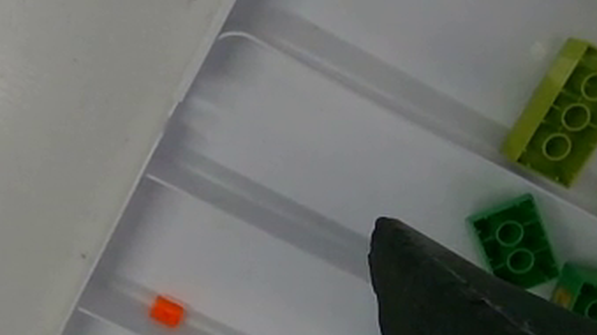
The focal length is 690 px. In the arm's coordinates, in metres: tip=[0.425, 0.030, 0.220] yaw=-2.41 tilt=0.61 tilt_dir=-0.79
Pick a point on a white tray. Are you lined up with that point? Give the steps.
White tray: at (397, 20)
Going straight down, the gripper lands at: (205, 74)
Error right in the image ≈ 0.092 m
Error up in the image ≈ 0.026 m
Image right, in the arm's axes = (cos(yaw), sin(yaw)) = (cos(-2.41), sin(-2.41)) = (-0.744, -0.668)
Image up, in the arm's axes = (-sin(yaw), cos(yaw)) = (0.668, -0.744)
Move = error right × image right + error up × image up = 0.092 × (-0.744, -0.668) + 0.026 × (0.668, -0.744) = (-0.051, -0.081) m
New position = tip + move = (0.425, 0.030) + (-0.051, -0.081) = (0.374, -0.051) m
Length of the move = √((-0.051)² + (-0.081)²) = 0.096 m
Lined up (within 0.02 m)? 0.096 ≥ 0.02, so no
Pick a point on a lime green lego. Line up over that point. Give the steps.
Lime green lego: at (589, 85)
Going straight down, the gripper lands at: (205, 74)
Error right in the image ≈ 0.180 m
Error up in the image ≈ -0.002 m
Image right, in the arm's axes = (cos(yaw), sin(yaw)) = (cos(-2.41), sin(-2.41)) = (-0.744, -0.668)
Image up, in the arm's axes = (-sin(yaw), cos(yaw)) = (0.668, -0.744)
Move = error right × image right + error up × image up = 0.180 × (-0.744, -0.668) + (-0.002) × (0.668, -0.744) = (-0.135, -0.119) m
New position = tip + move = (0.425, 0.030) + (-0.135, -0.119) = (0.290, -0.089) m
Length of the move = √((-0.135)² + (-0.119)²) = 0.180 m
Lined up already (within 0.02 m)? 0.180 ≥ 0.02, so no
